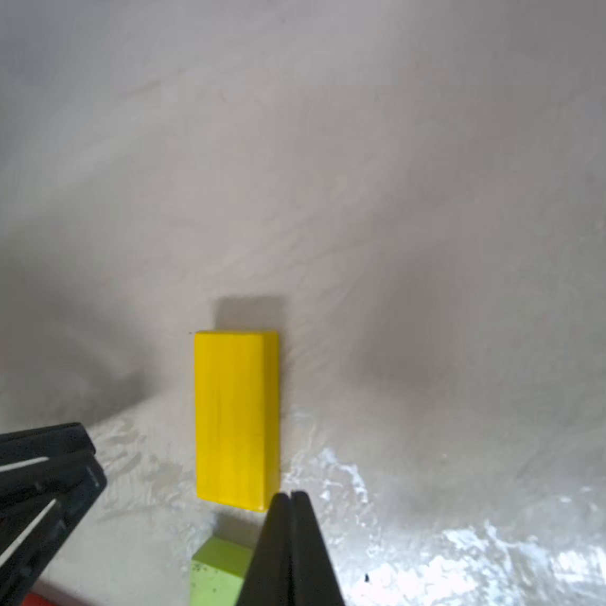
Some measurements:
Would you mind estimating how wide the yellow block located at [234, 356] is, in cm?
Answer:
It's about 3.2 cm across.
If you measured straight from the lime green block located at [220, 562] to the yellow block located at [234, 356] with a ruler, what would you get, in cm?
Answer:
Estimated: 7.6 cm.
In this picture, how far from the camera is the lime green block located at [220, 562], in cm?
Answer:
It's 13.9 cm away.
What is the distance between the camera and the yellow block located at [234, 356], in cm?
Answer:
Roughly 13.2 cm.
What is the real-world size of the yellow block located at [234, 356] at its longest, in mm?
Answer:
That's around 61 mm.
